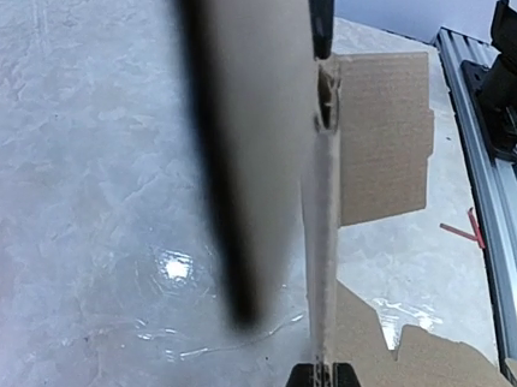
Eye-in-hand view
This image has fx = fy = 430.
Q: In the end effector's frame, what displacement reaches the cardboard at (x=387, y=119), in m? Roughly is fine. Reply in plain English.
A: Approximately 0.04 m to the right, 0.01 m up and 0.16 m forward.
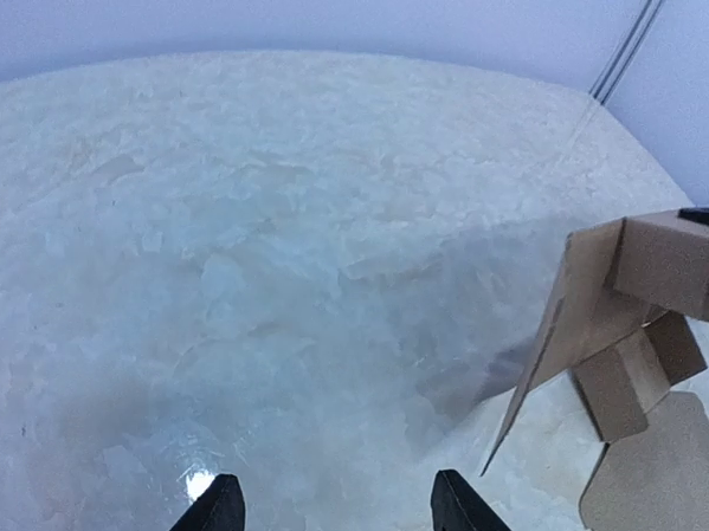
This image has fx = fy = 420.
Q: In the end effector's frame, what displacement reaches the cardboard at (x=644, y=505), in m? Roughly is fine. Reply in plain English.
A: Approximately 0.21 m to the right, 0.13 m down and 0.05 m forward.
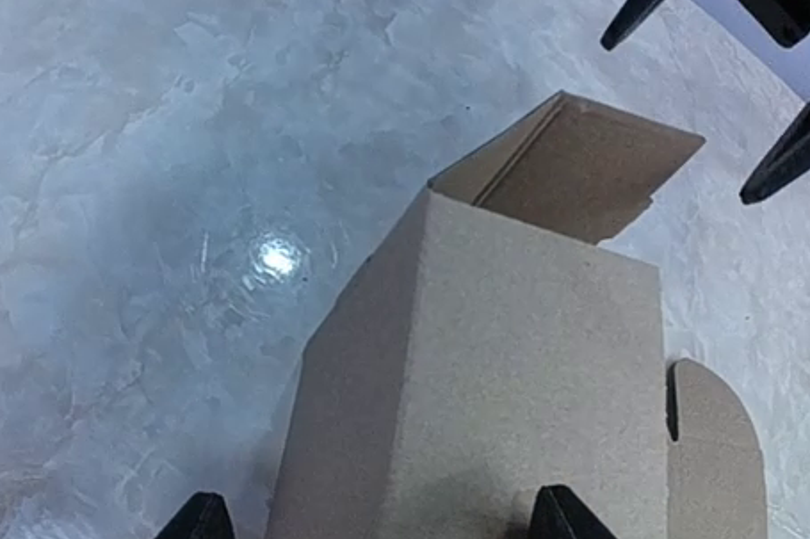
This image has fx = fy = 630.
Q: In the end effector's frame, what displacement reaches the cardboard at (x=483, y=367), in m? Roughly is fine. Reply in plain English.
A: Approximately 0.02 m to the right, 0.01 m up and 0.02 m forward.
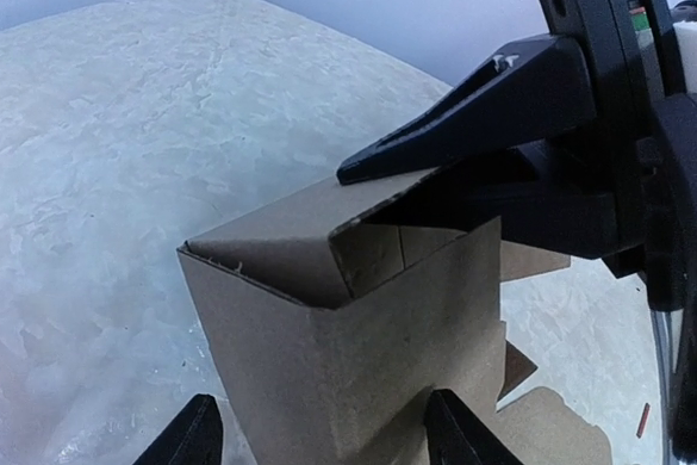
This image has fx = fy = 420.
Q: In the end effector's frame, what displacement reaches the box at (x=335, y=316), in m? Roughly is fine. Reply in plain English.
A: Approximately 0.00 m to the right, 0.04 m up and 0.01 m back.
